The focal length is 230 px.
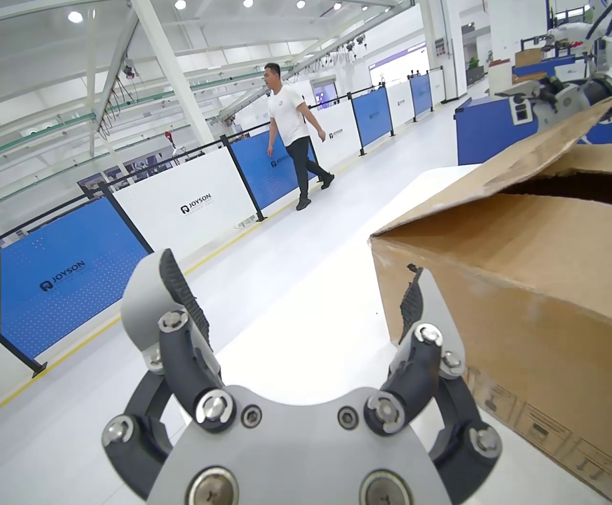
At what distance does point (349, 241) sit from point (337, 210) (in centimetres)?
209.1

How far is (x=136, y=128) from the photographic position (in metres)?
5.739

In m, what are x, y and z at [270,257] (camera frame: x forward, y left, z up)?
(2.193, 0.253, 0.008)

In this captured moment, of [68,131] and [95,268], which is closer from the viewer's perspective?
[95,268]

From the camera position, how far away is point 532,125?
0.769 m

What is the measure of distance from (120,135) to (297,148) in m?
5.764

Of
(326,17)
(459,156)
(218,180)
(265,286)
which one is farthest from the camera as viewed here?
(326,17)

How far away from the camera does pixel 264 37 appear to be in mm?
5910

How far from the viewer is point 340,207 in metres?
2.614

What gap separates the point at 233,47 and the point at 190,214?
5.811 meters

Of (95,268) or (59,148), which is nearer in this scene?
(95,268)

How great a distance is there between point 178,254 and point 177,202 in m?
0.593

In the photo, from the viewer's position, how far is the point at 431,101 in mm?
5859

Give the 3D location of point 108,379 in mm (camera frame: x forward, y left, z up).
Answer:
(1503, 1307, -840)

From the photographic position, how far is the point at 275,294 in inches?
66.01

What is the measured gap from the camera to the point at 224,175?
279.0 cm

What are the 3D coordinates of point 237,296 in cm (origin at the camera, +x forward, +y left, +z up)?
(183.9, 47.8, -30.4)

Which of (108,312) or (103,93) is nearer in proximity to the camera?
(108,312)

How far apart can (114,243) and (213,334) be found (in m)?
1.602

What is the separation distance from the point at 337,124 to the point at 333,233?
8.181 feet

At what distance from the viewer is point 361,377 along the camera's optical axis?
278 millimetres

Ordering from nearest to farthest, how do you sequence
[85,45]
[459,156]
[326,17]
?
[459,156] < [85,45] < [326,17]

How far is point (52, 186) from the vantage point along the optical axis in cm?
535.3
